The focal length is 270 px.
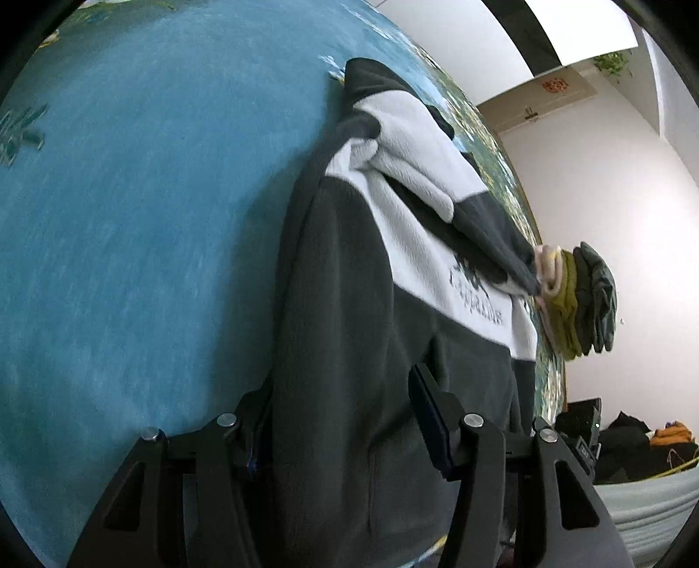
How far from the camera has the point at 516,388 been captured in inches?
9.96

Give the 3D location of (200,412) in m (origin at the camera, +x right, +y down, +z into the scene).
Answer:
(-0.058, 0.044, 0.087)

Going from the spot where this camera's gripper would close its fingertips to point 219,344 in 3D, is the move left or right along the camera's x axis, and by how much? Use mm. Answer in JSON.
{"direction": "left", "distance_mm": 53}

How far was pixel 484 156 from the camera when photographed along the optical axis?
0.626 metres

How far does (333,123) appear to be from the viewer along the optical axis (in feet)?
0.648

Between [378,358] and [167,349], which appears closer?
[167,349]

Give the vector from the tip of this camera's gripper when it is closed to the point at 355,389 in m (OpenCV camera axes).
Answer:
(0.003, 0.004, -0.017)

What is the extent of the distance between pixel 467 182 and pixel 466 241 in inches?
2.38

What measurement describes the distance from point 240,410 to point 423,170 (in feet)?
0.647

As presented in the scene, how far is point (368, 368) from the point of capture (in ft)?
0.381

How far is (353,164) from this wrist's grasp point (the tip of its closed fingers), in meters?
0.132

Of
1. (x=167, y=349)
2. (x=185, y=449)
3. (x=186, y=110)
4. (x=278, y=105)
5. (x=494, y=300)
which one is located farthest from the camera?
(x=494, y=300)

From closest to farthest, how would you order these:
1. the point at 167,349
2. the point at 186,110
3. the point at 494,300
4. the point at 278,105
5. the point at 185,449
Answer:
the point at 185,449, the point at 167,349, the point at 186,110, the point at 278,105, the point at 494,300

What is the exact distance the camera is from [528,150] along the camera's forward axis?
2108 mm

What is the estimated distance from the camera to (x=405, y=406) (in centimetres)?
13.5

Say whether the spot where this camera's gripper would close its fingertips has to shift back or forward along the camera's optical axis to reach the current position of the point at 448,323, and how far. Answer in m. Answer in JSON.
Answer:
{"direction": "forward", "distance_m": 0.063}

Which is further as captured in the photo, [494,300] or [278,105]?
[494,300]

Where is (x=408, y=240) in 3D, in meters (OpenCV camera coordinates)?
(0.042, -0.042, 0.183)

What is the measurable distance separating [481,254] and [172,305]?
0.890 feet

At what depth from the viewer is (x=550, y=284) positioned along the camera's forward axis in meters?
0.537

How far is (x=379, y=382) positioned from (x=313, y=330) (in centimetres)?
4.6

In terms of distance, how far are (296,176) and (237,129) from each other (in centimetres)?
5.0

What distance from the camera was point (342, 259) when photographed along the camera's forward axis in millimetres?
118

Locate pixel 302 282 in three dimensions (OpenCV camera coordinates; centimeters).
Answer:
(-1.7, -0.7, 9.9)

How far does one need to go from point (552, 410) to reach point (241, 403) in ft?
2.783

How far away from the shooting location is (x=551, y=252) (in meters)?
0.573

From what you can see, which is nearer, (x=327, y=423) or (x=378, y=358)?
(x=327, y=423)
